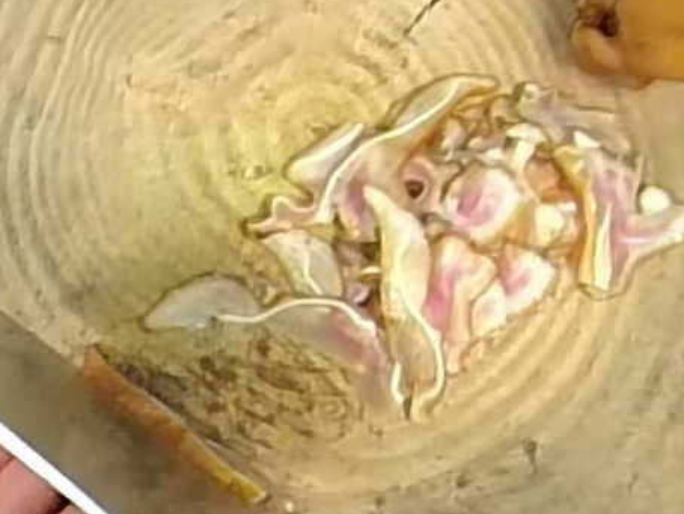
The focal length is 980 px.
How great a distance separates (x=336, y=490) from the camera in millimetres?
363

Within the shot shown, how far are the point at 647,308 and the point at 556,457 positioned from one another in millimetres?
67

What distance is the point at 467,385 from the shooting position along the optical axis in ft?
1.237

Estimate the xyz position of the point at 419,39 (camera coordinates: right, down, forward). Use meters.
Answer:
(0.029, -0.084, 0.385)

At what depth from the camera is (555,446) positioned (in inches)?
14.91

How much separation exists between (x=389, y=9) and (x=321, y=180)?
7.5 cm

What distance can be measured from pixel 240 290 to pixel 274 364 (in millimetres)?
31

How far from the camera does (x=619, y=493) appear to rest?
380mm

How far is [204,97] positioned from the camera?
368 millimetres

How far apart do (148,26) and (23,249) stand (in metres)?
0.097

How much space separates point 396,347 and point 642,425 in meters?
0.103

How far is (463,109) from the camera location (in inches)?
15.12

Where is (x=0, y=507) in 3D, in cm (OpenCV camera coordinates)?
(-10.1, 7.4, 27.9)

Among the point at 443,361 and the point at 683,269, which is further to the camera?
the point at 683,269

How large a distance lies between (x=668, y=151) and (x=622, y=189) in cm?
3.6

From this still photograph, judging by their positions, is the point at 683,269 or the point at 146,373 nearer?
the point at 146,373

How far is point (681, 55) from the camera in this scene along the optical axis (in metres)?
0.355

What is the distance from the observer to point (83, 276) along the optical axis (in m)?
0.354

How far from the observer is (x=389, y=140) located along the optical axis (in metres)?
0.364

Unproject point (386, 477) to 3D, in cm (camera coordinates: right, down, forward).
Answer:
(1.6, 8.2, 36.7)
